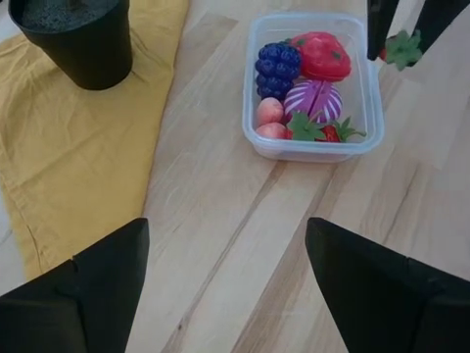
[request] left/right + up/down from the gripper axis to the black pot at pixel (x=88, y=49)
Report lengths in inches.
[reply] 4.9 inches left; 2.7 inches up.
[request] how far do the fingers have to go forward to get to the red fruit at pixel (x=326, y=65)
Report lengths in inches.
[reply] 9.7 inches.
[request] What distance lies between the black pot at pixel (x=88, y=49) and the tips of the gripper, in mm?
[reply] 284 millimeters.
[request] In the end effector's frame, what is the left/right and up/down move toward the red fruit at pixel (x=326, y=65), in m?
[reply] 0.117 meters right; 0.055 meters up.
